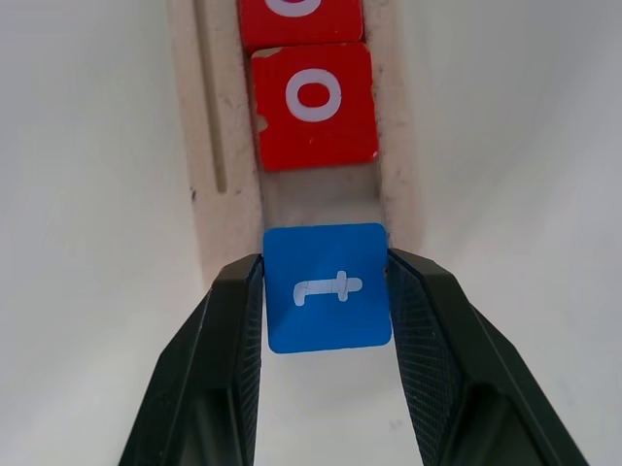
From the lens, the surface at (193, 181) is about 108 mm away.
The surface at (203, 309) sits 71 mm from the camera.
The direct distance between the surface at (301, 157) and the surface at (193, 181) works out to 31 mm.
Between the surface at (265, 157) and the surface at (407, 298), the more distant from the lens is the surface at (265, 157).
